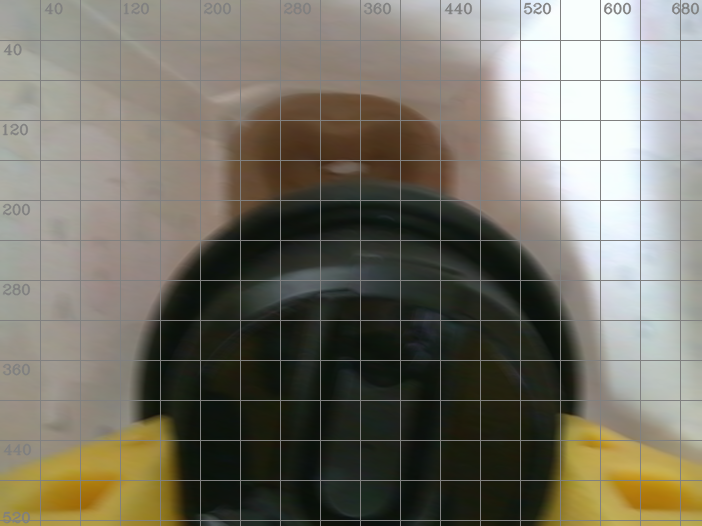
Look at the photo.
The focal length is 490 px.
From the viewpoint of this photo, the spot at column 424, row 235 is 9.3 centimetres away.
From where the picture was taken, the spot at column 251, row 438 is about 8.2 centimetres away.
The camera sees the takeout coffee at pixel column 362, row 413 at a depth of 8.2 centimetres.
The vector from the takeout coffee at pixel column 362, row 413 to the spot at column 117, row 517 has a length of 3.8 centimetres.
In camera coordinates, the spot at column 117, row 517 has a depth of 6.4 centimetres.
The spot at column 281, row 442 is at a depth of 8.2 centimetres.
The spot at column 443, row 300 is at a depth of 7.5 centimetres.
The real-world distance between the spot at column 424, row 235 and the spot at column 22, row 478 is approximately 7.4 centimetres.
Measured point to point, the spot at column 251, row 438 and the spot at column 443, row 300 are 3.9 centimetres apart.
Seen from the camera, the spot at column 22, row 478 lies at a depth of 7.0 centimetres.
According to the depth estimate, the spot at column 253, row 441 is 8.2 centimetres from the camera.
